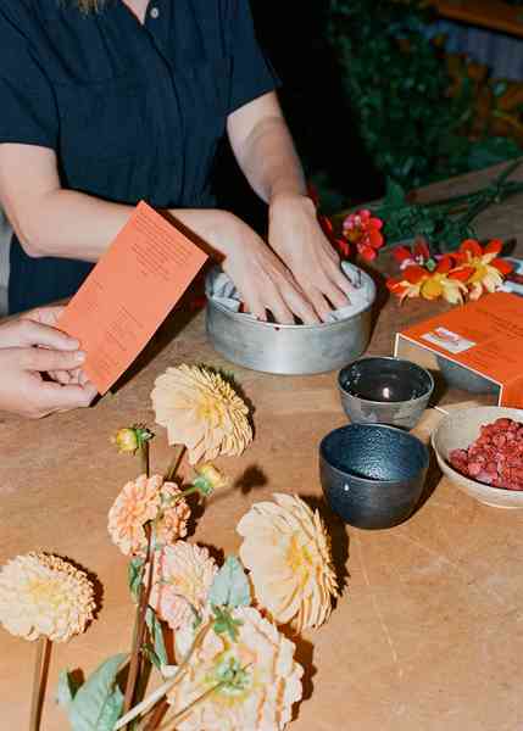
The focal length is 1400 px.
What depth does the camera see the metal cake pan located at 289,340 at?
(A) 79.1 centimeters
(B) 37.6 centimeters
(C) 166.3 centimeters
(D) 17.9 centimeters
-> (C)
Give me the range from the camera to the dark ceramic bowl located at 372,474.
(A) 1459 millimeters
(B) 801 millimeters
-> (A)
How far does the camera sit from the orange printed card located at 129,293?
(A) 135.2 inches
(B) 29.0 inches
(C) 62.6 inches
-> (C)
